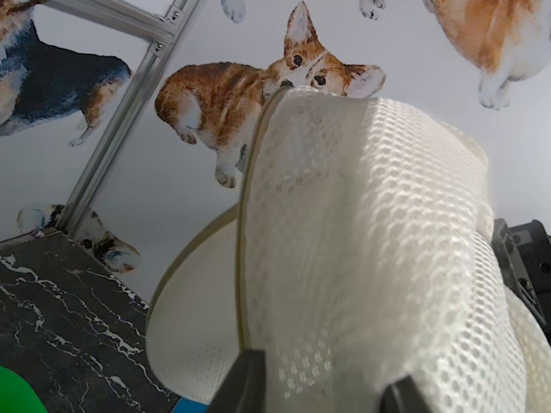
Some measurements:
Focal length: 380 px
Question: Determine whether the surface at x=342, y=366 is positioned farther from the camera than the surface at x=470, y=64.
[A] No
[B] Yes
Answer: A

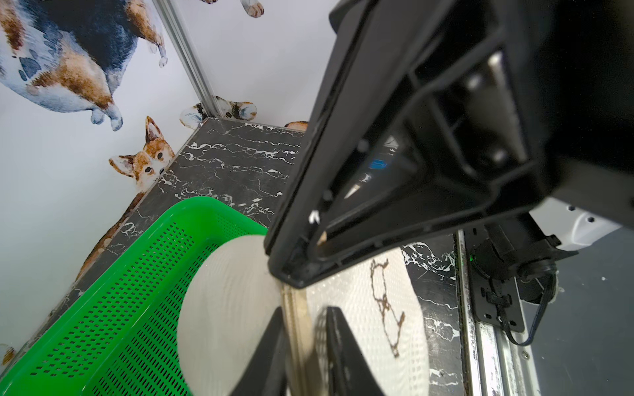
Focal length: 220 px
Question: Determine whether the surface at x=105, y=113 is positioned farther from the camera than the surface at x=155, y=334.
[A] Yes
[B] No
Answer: A

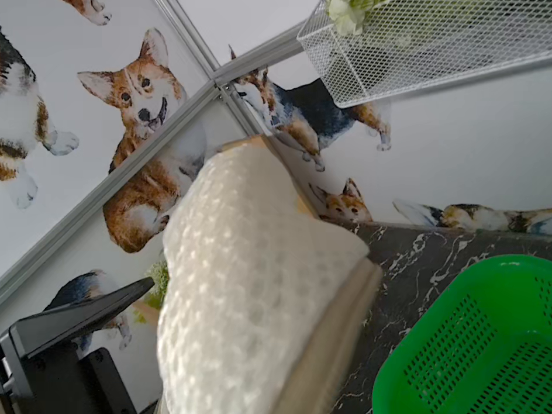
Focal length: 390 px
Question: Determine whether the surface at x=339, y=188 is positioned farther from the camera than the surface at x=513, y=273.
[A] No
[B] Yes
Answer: B

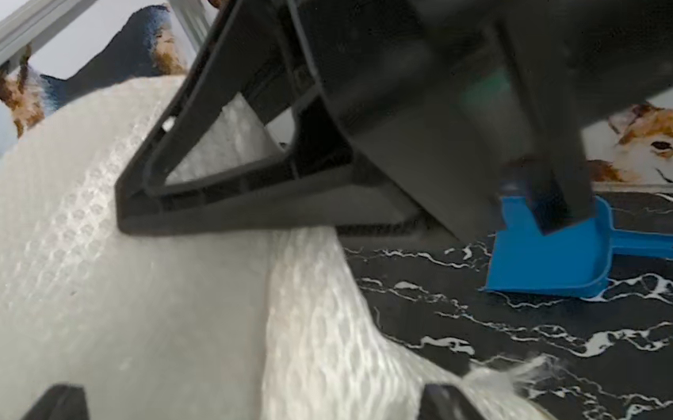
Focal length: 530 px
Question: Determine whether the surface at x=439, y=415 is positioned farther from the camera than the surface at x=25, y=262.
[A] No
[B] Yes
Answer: A

